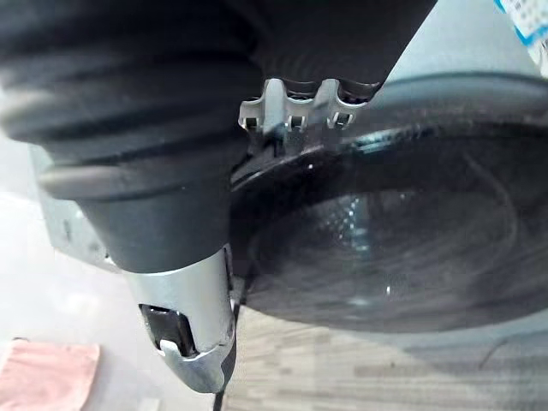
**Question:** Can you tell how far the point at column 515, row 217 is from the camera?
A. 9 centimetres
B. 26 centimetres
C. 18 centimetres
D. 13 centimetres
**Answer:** C

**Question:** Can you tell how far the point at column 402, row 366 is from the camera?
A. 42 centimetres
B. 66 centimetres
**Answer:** B

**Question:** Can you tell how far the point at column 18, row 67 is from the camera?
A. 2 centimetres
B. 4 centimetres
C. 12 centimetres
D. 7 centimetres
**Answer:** B

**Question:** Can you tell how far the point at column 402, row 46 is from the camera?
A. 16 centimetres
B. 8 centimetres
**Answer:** B

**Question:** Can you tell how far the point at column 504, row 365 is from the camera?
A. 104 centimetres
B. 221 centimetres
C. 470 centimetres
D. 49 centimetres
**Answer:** D

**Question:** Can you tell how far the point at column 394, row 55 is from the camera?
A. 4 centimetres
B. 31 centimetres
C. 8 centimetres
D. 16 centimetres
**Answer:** C

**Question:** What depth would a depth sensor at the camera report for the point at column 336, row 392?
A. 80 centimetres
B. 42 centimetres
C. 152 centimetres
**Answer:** A

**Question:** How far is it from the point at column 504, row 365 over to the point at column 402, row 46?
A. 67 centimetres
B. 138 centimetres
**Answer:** A

